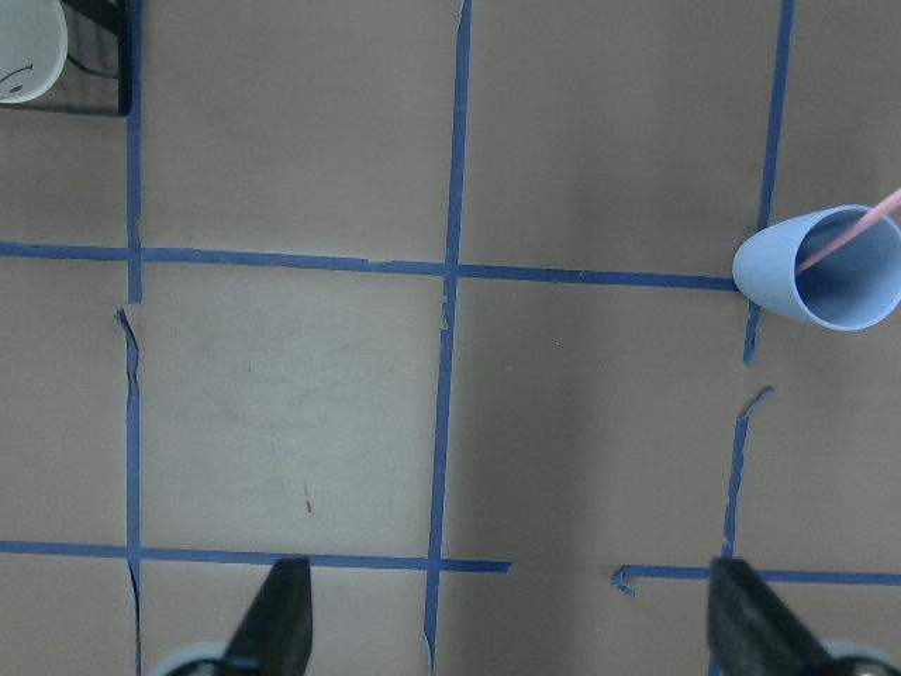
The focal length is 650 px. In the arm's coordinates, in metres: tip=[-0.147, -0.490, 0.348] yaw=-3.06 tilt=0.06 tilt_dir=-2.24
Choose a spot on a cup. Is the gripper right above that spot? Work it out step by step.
Cup: at (849, 292)
Where the gripper would land: (455, 382)
Offset right in the picture ≈ 0.274 m
Offset up in the picture ≈ 0.066 m
Picture right, in the arm's axes = (cos(yaw), sin(yaw)) = (cos(-3.06), sin(-3.06)) = (-0.997, -0.082)
Picture up, in the arm's axes = (-sin(yaw), cos(yaw)) = (0.082, -0.997)
Move = offset right * picture right + offset up * picture up = 0.274 * (-0.997, -0.082) + 0.066 * (0.082, -0.997) = (-0.268, -0.088) m
Goal = tip + move = (-0.147, -0.490) + (-0.268, -0.088) = (-0.415, -0.578) m
Length of the move = sqrt((-0.268)^2 + (-0.088)^2) = 0.282 m
Lined up (within 0.02 m)? 0.282 >= 0.02, so no
